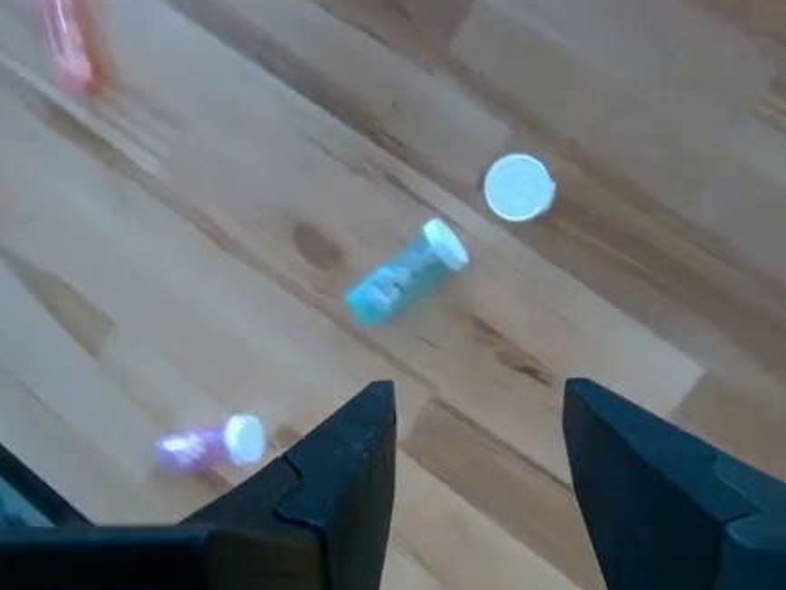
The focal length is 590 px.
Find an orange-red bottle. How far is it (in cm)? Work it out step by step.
Location: (77, 64)
Endpoints: (44, 38), (89, 23)
Span in pixels = sqrt((89 - 44)^2 + (38 - 23)^2) = 47 px
Actual span ≈ 2.8 cm
Depth = focal length * actual span / span in pixels = 590 * 2.8 / 47 = 35.1 cm
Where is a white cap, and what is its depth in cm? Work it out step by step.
Location: (520, 186)
Endpoints: (494, 164), (542, 211)
Span in pixels = sqrt((542 - 494)^2 + (211 - 164)^2) = 67 px
Actual span ≈ 2.7 cm
Depth = focal length * actual span / span in pixels = 590 * 2.7 / 67 = 23.8 cm
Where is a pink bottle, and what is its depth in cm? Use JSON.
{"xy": [196, 449], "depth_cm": 35.6}
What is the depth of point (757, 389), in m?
0.276
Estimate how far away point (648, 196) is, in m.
0.280
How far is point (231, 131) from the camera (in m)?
0.335
